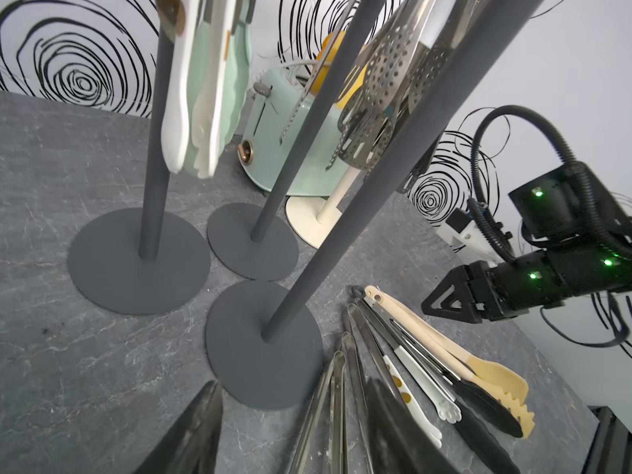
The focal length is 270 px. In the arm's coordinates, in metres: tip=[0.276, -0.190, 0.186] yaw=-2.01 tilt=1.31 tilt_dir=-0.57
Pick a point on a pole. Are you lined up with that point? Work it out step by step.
Pole: at (497, 26)
Where the gripper would land if lowered vertically: (187, 470)
Gap right in the image ≈ 0.044 m
Gap up in the image ≈ 0.109 m
Image right, in the arm's axes = (cos(yaw), sin(yaw)) = (cos(-2.01), sin(-2.01)) = (-0.425, -0.905)
Image up, in the arm's axes = (-sin(yaw), cos(yaw)) = (0.905, -0.425)
Move = gap right × image right + gap up × image up = 0.044 × (-0.425, -0.905) + 0.109 × (0.905, -0.425) = (0.080, -0.086) m
New position = tip + move = (0.276, -0.190) + (0.080, -0.086) = (0.356, -0.276) m
Length of the move = √(0.080² + (-0.086)²) = 0.117 m
Lined up (within 0.02 m)? 0.117 ≥ 0.02, so no
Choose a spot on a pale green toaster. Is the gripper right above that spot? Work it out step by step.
Pale green toaster: at (260, 152)
Where the gripper would land if lowered vertically: (187, 470)
Gap right in the image ≈ 0.002 m
Gap up in the image ≈ 0.365 m
Image right, in the arm's axes = (cos(yaw), sin(yaw)) = (cos(-2.01), sin(-2.01)) = (-0.425, -0.905)
Image up, in the arm's axes = (-sin(yaw), cos(yaw)) = (0.905, -0.425)
Move = gap right × image right + gap up × image up = 0.002 × (-0.425, -0.905) + 0.365 × (0.905, -0.425) = (0.329, -0.157) m
New position = tip + move = (0.276, -0.190) + (0.329, -0.157) = (0.605, -0.347) m
Length of the move = √(0.329² + (-0.157)²) = 0.365 m
Lined up (within 0.02 m)? 0.365 ≥ 0.02, so no
